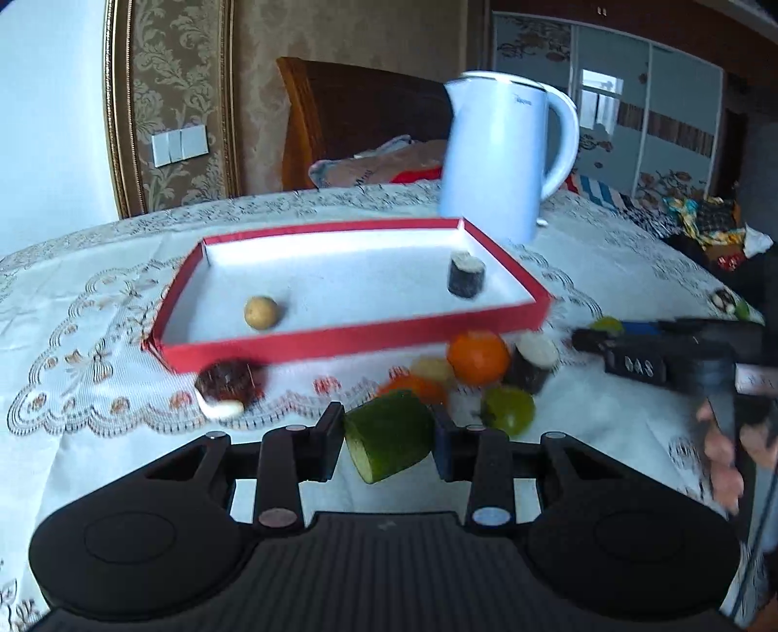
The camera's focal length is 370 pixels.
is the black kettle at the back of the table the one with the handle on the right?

The handle is on the right, but the kettle is pale blue-white, not black.

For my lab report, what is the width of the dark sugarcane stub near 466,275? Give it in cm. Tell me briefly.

Just about 3.5 centimetres.

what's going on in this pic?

A gripper is holding a green piece of produce at a cloth-covered table with fruit, a tray and a kettle, while a second gripper is held by a hand at the right.

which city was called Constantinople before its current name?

Istanbul

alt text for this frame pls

A black gripper holds a green chunk over a table with a patterned cloth, scattered produce and a shallow tray.

